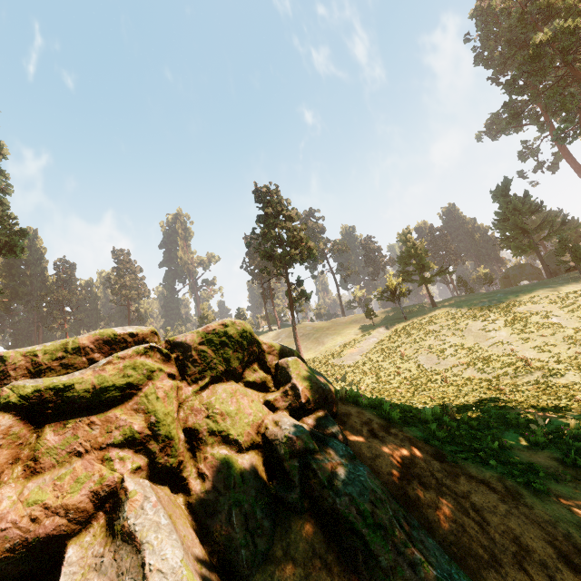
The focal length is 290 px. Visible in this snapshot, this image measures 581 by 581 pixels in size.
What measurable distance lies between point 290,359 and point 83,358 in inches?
161

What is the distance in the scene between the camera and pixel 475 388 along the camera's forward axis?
18.0 m

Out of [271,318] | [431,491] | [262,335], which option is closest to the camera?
[431,491]

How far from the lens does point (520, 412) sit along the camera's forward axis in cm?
1241

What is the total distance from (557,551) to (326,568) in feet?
14.9

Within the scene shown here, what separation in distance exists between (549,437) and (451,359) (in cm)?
1458

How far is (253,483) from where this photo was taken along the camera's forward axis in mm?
4672

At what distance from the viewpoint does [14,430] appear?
3.98 meters

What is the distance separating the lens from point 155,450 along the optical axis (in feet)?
14.5

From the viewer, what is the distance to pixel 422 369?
23672mm

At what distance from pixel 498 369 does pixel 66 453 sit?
76.8 feet

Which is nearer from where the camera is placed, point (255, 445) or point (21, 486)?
point (21, 486)

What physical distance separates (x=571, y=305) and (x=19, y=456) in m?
36.1

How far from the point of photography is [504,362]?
20312 millimetres

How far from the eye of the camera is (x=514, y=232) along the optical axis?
4244 centimetres

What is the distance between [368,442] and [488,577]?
102 inches

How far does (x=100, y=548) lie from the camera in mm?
3531

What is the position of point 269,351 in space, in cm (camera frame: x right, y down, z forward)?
(-52, 148, 703)

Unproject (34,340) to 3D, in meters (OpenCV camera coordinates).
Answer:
(-58.61, 11.56, 66.62)

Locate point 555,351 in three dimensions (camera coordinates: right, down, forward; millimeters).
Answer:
(18304, 4239, 20094)

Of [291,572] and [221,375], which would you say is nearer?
[291,572]

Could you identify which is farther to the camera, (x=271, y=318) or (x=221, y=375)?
(x=271, y=318)

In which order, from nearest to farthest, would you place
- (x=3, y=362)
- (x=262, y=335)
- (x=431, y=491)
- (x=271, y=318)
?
(x=3, y=362)
(x=431, y=491)
(x=262, y=335)
(x=271, y=318)
